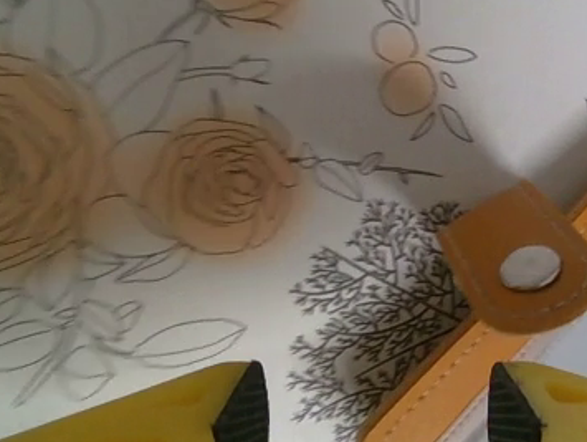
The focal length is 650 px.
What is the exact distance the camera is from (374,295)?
13.7cm

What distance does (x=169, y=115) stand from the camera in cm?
12.2

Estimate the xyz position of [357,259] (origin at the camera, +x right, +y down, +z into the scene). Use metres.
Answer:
(0.014, 0.008, 0.135)

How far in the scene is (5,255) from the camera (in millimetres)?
120

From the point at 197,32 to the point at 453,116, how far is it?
0.056m

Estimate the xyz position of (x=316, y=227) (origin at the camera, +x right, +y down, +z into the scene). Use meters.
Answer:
(0.005, 0.001, 0.132)

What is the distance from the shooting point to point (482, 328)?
12.6 cm

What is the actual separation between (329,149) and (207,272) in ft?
0.111

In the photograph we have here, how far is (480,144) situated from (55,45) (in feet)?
0.285

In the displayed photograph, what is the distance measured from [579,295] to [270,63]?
70mm

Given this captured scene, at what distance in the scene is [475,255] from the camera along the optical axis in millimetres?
109

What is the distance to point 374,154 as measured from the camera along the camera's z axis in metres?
0.132

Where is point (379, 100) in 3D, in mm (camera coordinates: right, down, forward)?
(18, -25, 131)

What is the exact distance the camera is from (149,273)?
0.126 m

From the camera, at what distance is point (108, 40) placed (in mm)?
118

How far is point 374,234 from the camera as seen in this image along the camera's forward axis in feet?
0.442

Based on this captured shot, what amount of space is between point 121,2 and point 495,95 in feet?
0.259

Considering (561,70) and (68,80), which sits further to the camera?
(561,70)

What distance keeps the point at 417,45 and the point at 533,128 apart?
0.034 m
